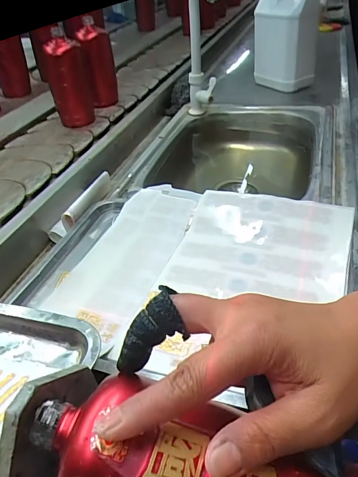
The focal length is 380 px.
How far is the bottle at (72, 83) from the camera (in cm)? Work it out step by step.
Edges: (54, 26), (79, 127)
True span ~ 22.3 cm
Span in pixels = sqrt((79 - 54)**2 + (127 - 26)**2) = 104 px
Distance from the camera = focal length * true span / span in pixels = 380 * 22.3 / 104 = 81.5 cm
